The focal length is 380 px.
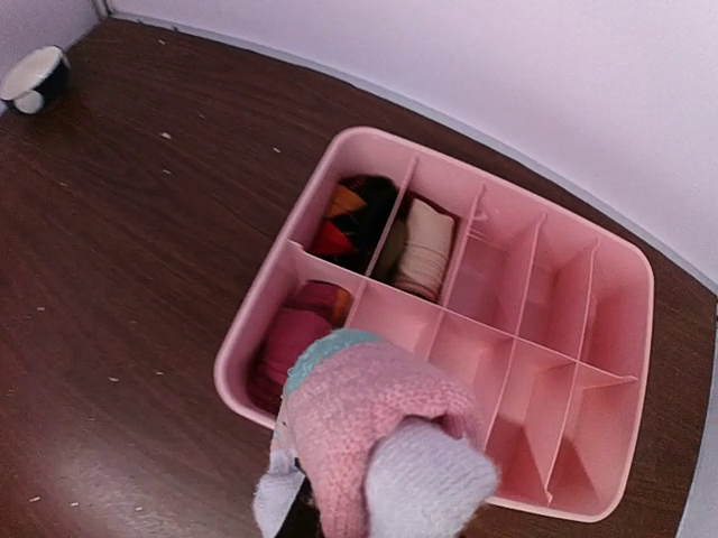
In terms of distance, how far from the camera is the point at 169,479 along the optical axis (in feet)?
0.835

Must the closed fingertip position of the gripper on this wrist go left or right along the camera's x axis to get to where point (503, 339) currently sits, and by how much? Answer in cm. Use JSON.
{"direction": "right", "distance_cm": 10.3}

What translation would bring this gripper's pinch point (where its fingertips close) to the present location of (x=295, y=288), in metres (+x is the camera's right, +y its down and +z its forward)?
(-0.056, -0.037, 0.204)

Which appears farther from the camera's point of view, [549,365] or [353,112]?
[353,112]

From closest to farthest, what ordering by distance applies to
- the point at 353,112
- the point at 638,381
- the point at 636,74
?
the point at 638,381 < the point at 636,74 < the point at 353,112

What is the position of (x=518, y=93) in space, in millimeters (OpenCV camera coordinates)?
(172, -193, 372)

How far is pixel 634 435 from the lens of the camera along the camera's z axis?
226 mm

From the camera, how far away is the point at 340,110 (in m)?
0.417

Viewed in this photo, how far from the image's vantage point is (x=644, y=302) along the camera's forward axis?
0.279 metres

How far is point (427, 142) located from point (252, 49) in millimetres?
282

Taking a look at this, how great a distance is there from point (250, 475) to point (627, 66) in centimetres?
50.6

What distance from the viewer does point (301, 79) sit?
432mm

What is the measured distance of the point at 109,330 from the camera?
295 mm

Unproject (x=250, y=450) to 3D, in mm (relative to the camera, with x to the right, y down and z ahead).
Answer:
(-92, 148, 274)

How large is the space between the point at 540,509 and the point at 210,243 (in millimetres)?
348

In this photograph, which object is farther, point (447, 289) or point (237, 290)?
point (237, 290)

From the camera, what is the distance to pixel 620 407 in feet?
0.830

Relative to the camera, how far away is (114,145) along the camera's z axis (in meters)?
0.370

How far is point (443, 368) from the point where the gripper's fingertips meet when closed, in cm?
23.2

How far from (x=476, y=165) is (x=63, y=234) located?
1.527ft

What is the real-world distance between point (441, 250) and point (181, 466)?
0.935 ft

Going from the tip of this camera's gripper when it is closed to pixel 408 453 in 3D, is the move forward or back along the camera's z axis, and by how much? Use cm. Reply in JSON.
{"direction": "back", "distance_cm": 2.8}

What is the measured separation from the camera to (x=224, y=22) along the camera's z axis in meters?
0.458

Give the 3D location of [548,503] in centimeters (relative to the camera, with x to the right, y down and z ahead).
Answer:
(12.6, 16.3, 20.5)

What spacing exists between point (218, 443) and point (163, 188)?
256mm

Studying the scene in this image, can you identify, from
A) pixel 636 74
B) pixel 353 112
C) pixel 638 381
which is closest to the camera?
pixel 638 381
